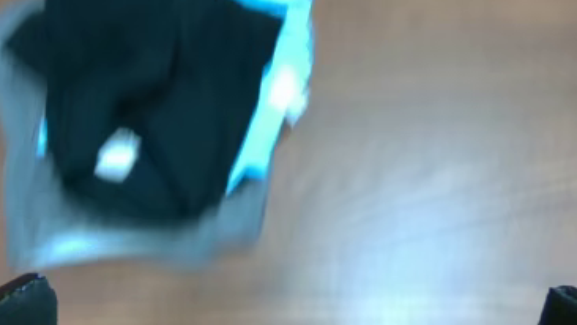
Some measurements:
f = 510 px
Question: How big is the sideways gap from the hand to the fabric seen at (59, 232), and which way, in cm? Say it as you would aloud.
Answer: Left: twenty-one centimetres

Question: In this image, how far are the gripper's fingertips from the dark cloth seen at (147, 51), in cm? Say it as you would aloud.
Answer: Thirty-three centimetres

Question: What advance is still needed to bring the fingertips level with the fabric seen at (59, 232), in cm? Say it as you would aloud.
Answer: Twenty-eight centimetres

